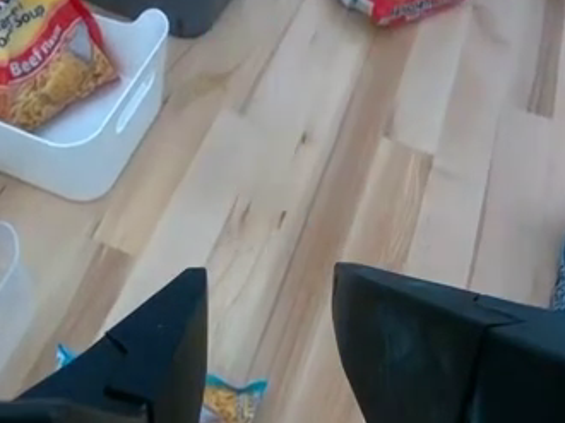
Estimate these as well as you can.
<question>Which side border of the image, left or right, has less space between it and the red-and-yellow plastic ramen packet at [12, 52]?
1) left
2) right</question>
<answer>1</answer>
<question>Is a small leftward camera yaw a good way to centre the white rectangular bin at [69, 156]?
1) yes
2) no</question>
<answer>1</answer>
